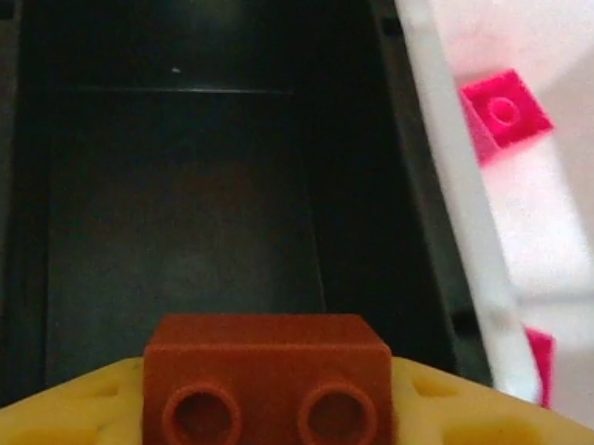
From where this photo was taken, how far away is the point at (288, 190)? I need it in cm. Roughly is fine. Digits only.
24
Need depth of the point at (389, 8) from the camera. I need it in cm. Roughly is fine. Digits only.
19
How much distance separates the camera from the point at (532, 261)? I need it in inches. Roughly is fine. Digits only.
10
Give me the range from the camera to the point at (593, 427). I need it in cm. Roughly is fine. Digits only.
24
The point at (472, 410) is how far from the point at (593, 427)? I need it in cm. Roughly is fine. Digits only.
20
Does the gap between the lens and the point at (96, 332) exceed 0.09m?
Yes.
